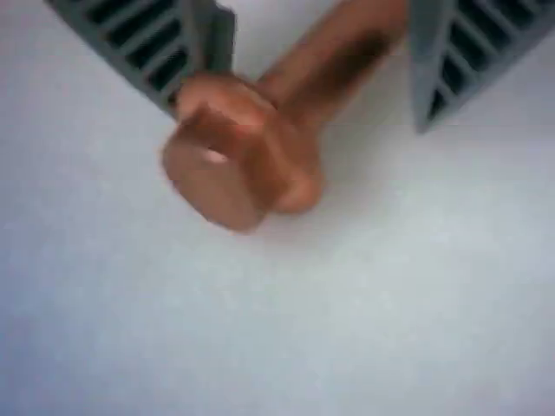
Input: Taking 5.7 cm as the threshold, is the spot at pixel column 340, row 184 beyond it from the camera?
Output: yes
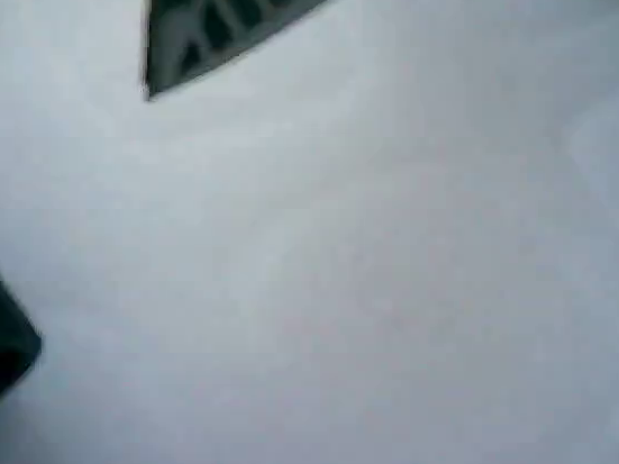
Input: Taking 12 cm as the threshold, is the spot at pixel column 586, row 170 beyond it from the camera?
Output: yes
